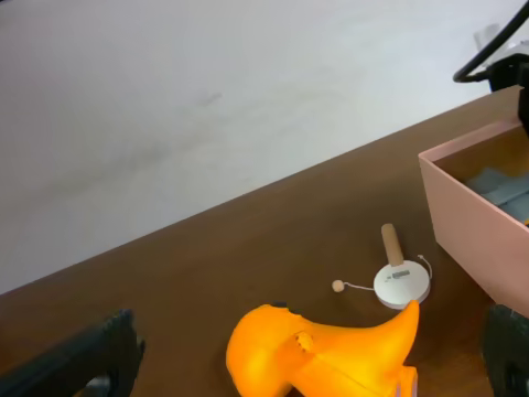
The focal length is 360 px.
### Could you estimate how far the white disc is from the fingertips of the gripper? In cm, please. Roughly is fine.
Straight-line range from the fingertips to the white disc: 24cm.

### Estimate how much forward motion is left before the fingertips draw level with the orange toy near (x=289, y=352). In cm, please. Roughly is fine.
The approach depth from the fingertips to the orange toy is about 10cm.

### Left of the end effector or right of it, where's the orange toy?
Aligning the TCP with the orange toy requires a shift to the left.

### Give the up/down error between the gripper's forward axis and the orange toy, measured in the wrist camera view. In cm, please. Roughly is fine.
Measured in the wrist cam image, the orange toy's vertical distance from the end effector's aim line is 12cm down.

